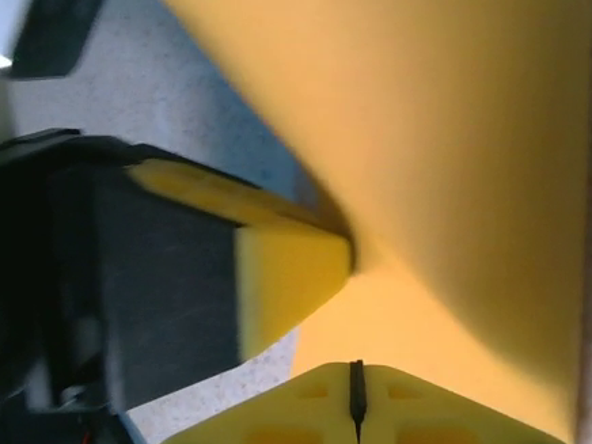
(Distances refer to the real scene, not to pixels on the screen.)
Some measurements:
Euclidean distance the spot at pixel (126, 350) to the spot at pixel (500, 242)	3.6 in
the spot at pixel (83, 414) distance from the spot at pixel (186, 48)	14.2 in
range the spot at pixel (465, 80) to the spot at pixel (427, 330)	2.8 in
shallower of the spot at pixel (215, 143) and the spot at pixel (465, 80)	The spot at pixel (465, 80)
